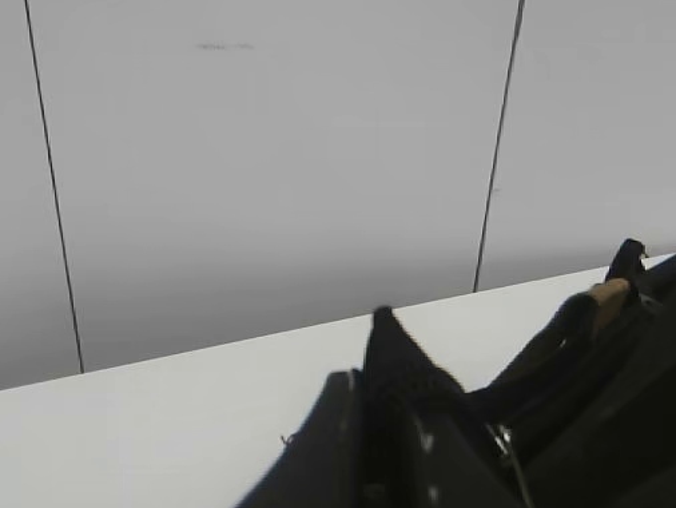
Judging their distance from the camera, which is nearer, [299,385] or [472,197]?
[299,385]

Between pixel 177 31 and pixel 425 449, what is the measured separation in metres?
0.47

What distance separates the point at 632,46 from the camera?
25.11 inches

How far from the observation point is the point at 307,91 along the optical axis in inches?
21.81

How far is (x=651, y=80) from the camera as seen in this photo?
664mm

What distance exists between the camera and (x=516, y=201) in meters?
0.68

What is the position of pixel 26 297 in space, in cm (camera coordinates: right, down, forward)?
(-25.6, 3.6, 55.6)

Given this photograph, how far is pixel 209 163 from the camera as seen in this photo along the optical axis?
1.818 ft

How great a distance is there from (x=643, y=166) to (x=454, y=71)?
0.889ft

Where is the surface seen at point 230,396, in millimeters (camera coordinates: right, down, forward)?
(-82, 108, 507)

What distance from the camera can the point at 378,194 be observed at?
0.62 metres

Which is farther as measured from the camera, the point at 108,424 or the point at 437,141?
the point at 437,141

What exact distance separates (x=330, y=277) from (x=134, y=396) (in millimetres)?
218

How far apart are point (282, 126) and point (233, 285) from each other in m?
0.16

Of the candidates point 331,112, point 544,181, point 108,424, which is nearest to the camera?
point 108,424

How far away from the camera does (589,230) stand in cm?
73.0

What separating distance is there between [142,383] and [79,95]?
223mm

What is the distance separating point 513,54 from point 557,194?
168mm

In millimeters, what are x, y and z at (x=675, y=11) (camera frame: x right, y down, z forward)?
(333, -240, 636)

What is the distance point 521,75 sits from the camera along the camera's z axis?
2.010ft

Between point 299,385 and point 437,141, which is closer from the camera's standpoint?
point 299,385

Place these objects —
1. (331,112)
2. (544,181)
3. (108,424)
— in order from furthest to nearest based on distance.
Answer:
(544,181) > (331,112) > (108,424)

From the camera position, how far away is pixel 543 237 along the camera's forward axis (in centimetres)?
71.2
